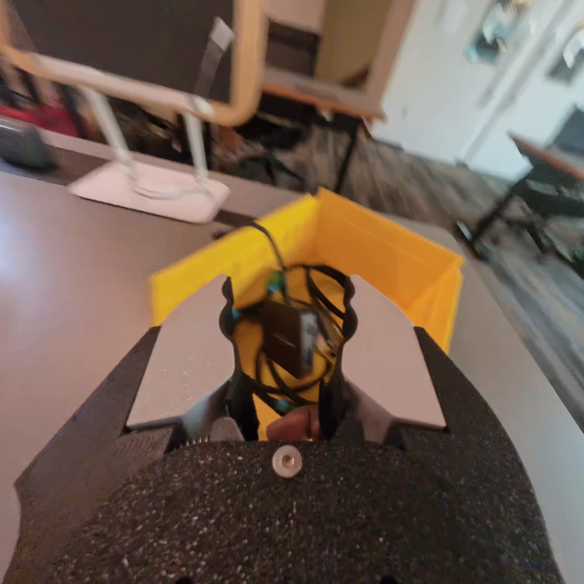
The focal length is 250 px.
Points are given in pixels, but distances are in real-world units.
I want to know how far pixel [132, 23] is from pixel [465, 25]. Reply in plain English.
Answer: As the crow flies, pixel [132, 23] to pixel [465, 25] is 4696 mm.
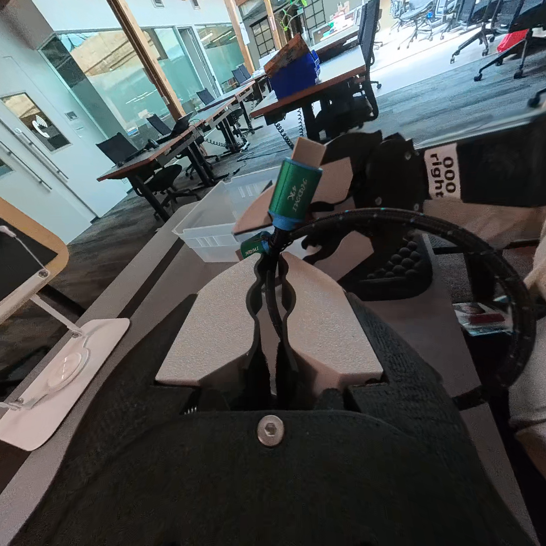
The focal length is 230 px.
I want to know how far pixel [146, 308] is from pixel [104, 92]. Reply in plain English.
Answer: As the crow flies, pixel [146, 308] to pixel [104, 92] is 5804 mm.
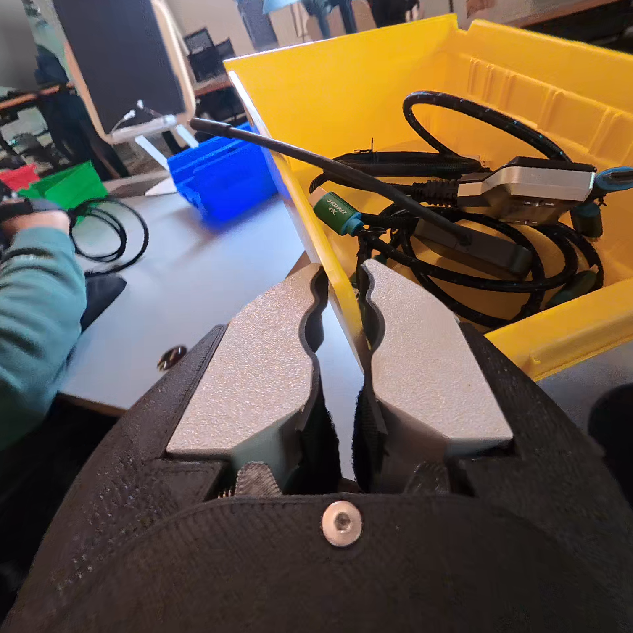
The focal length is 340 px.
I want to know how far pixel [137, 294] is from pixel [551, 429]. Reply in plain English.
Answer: As the crow flies, pixel [137, 294] to pixel [551, 429] is 565 mm.
